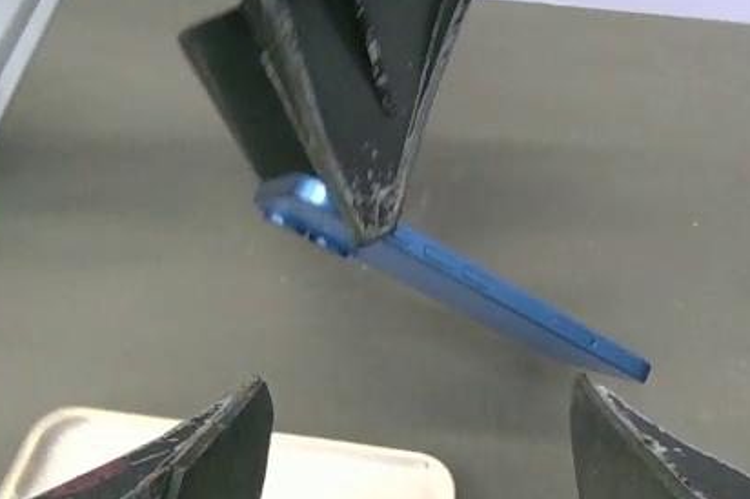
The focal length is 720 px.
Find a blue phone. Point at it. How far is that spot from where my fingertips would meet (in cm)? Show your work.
Where the fingertips would meet: at (422, 402), depth ≈ 14.9 cm
Blue phone: at (292, 199), depth ≈ 21.8 cm
Ahead = object depth − fingertip depth = 21.8 − 14.9 = 6.9 cm
Right of the fingertips ≈ -4.1 cm
Down from the fingertips ≈ -5.2 cm
Straight-line distance = √(ahead² + right² + down²) = √(6.9² + (-4.1)² + (-5.2)²) = 9.6 cm
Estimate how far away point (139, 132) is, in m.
0.380
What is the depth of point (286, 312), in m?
0.314
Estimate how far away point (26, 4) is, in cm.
44.1
